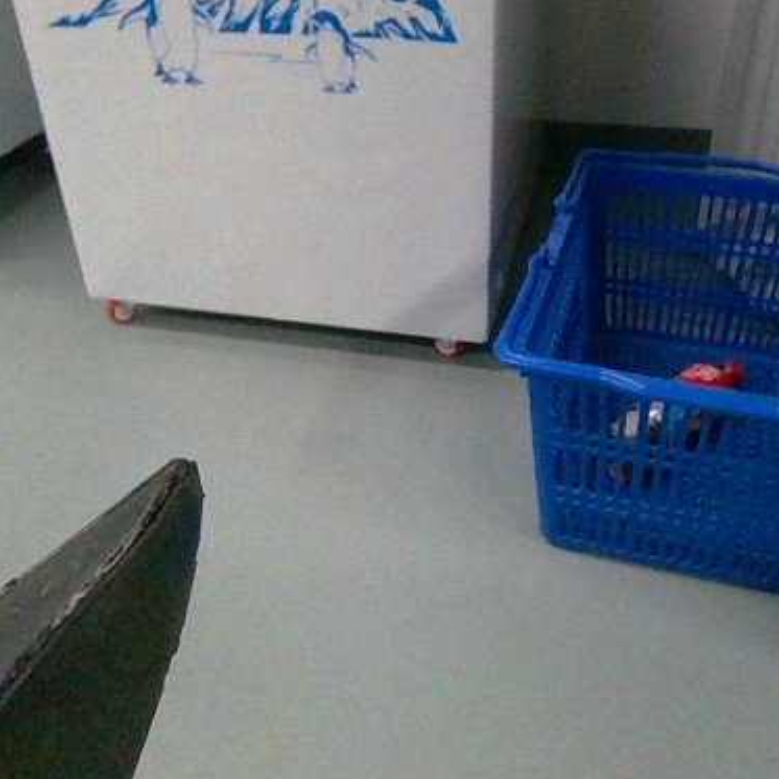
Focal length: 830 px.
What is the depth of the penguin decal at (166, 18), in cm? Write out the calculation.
Real span ≈ 9.1 cm
Edges: (128, 12), (212, 26)
Apparent span = sqrt((212 - 128)^2 + (26 - 12)^2) = 85 px
Distance from the camera = focal length * real span / apparent span = 830 * 9.1 / 85 = 88.9 cm
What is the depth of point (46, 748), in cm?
7.1
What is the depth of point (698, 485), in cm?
71.4
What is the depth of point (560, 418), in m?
0.710
